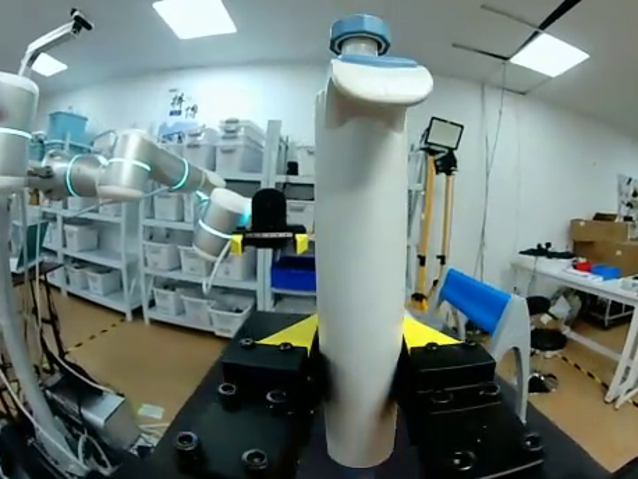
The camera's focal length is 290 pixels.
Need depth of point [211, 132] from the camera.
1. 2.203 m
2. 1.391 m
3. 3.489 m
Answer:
1
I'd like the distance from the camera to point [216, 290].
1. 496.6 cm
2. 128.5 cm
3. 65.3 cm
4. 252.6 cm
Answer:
4
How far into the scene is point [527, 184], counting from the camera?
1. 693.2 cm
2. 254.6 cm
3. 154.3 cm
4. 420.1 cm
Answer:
2
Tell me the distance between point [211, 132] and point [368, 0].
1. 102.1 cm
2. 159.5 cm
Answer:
2
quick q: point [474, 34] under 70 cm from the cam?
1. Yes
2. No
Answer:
2
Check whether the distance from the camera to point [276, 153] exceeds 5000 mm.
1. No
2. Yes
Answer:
1
